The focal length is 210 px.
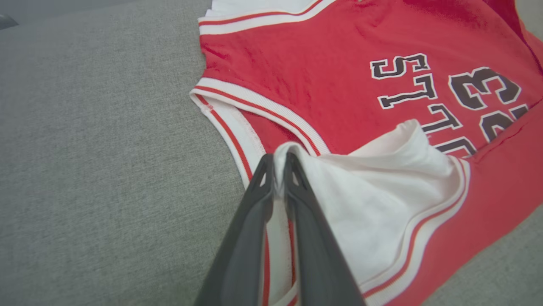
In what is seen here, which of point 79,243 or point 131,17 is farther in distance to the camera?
point 131,17

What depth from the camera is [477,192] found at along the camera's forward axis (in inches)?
5.84

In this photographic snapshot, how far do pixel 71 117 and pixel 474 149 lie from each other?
1.052 feet

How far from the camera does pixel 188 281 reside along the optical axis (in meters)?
0.117

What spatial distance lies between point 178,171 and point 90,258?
0.229 feet

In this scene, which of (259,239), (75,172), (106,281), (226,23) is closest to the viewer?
(259,239)

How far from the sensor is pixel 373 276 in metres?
0.115

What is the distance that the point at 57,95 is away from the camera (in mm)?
158

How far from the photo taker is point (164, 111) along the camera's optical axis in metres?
0.157

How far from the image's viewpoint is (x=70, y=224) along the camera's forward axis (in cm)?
12.2

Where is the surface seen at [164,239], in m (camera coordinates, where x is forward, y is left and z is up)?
(0.124, 0.065, -0.057)

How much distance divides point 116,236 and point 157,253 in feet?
0.089

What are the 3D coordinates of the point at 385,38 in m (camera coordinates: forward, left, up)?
(0.211, -0.118, 0.110)

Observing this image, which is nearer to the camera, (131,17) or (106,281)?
(106,281)

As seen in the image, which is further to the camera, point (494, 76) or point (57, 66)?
point (494, 76)

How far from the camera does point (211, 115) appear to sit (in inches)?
6.21

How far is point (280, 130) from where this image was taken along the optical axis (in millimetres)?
156

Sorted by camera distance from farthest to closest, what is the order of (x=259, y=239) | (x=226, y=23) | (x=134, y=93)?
(x=226, y=23) → (x=134, y=93) → (x=259, y=239)

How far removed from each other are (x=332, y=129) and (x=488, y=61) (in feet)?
0.700

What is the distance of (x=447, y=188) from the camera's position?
130 millimetres

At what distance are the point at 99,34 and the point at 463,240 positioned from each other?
34.9 centimetres

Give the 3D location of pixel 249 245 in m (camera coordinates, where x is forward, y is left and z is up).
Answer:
(0.061, 0.006, -0.029)

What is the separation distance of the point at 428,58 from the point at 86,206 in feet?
1.030
